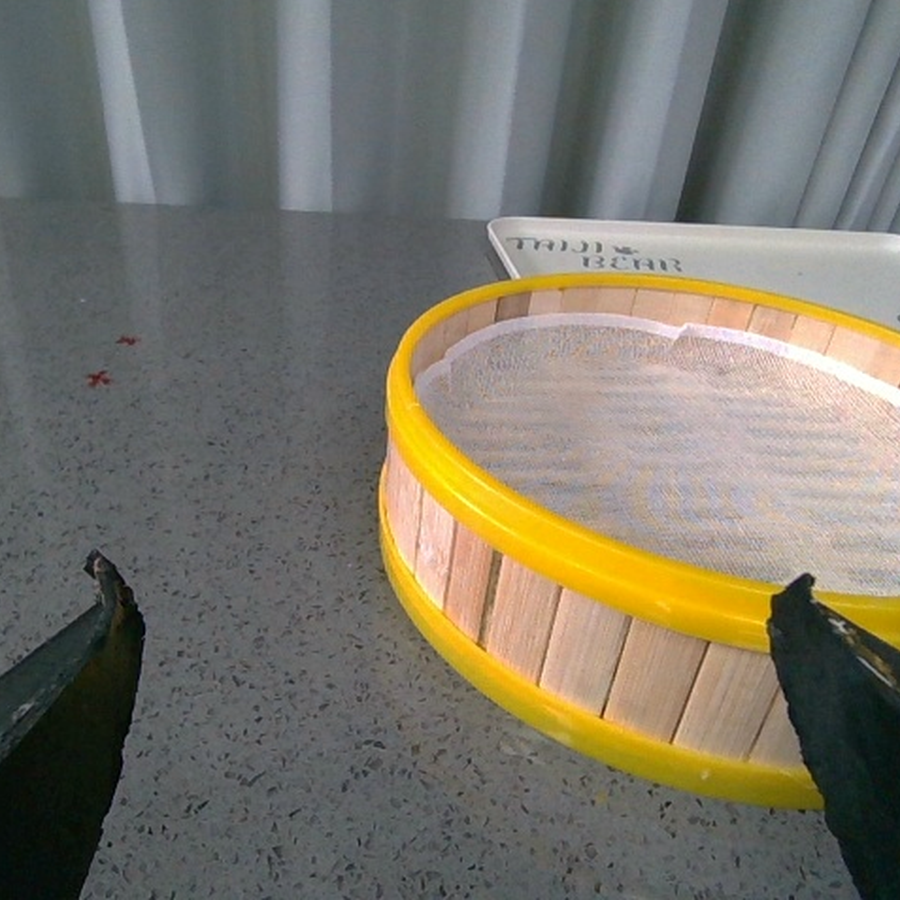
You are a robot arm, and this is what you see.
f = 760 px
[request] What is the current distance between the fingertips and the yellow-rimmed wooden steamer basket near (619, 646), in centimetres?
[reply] 10.1 centimetres
